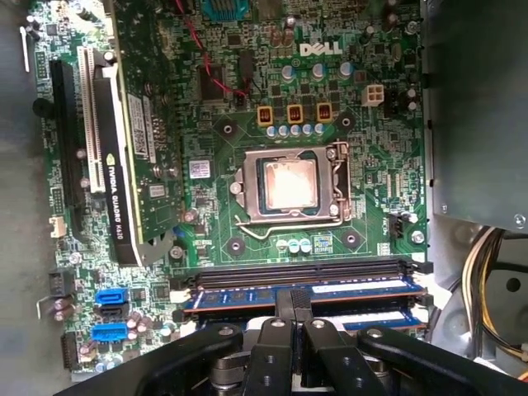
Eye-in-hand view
| the small white connector at 373,95 - width | 1.3 cm |
